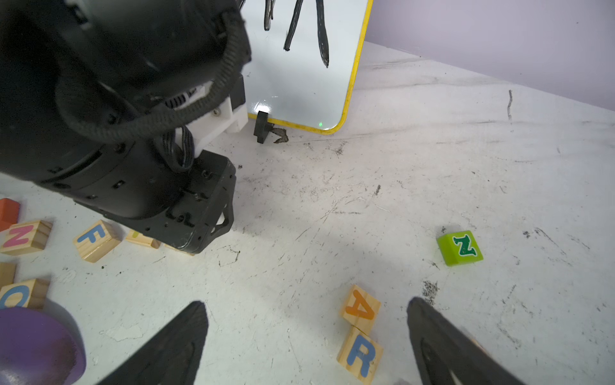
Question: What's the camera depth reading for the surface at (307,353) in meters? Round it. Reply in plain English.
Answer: It's 0.20 meters away.

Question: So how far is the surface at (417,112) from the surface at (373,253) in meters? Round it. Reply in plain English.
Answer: They're about 0.23 meters apart.

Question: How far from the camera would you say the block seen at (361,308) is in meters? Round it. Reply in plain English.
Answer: The depth is 0.20 meters.

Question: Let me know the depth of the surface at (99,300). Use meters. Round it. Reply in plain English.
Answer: Depth: 0.22 meters.

